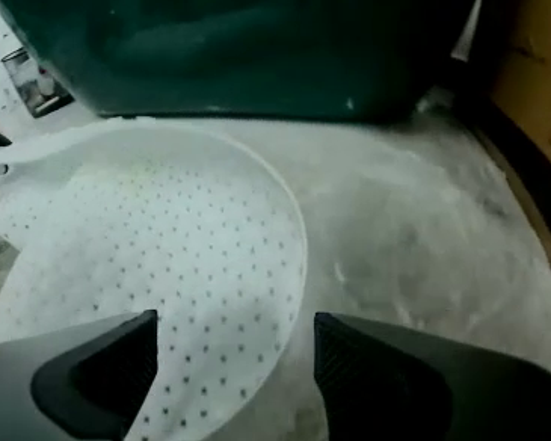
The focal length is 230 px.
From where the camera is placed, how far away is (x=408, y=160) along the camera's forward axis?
11.51 inches

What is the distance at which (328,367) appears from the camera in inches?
3.40

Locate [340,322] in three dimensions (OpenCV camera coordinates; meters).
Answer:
(0.026, 0.039, 0.087)

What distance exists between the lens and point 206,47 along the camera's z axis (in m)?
0.275

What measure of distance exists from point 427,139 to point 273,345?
0.377 meters

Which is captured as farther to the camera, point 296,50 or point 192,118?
point 192,118

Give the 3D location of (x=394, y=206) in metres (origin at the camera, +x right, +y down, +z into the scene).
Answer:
(0.124, -0.014, 0.232)

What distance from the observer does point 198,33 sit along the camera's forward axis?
0.258 metres

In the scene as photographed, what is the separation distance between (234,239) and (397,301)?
0.139m

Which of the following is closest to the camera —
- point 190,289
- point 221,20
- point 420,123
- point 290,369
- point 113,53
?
point 290,369

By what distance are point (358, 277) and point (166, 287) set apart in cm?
15.0

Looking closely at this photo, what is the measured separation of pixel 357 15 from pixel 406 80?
0.130m

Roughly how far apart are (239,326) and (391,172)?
9.57 inches

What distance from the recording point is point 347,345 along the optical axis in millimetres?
74

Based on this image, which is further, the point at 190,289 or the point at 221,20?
the point at 221,20

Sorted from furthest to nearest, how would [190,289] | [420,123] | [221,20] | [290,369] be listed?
[420,123]
[221,20]
[190,289]
[290,369]

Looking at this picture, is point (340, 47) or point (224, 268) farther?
point (340, 47)

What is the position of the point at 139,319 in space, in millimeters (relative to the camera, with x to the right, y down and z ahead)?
(-52, 40, 76)

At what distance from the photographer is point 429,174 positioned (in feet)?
0.896

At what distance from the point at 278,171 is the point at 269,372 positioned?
20.5 centimetres

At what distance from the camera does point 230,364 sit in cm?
13.3

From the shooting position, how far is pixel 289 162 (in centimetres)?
28.1

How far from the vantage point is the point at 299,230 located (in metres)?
0.208
